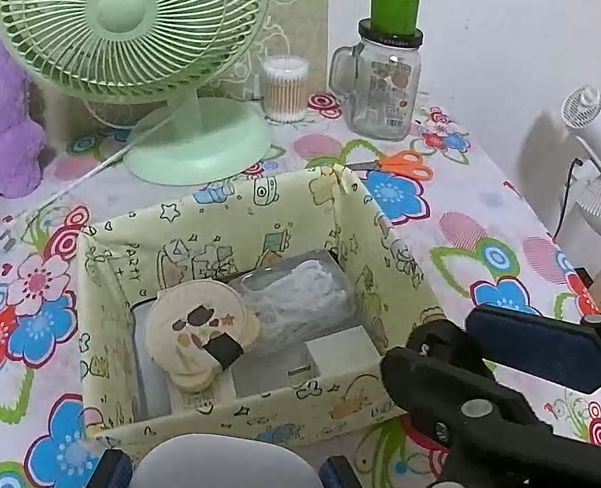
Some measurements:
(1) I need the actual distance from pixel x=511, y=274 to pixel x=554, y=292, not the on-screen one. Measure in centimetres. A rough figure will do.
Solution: 5
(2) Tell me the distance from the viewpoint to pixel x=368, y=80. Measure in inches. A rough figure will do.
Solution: 19
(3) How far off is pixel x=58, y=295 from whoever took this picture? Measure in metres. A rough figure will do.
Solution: 0.34
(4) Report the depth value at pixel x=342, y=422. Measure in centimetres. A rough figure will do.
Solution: 24
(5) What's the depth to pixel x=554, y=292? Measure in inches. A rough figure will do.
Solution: 15
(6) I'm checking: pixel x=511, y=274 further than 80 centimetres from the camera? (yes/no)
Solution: No.
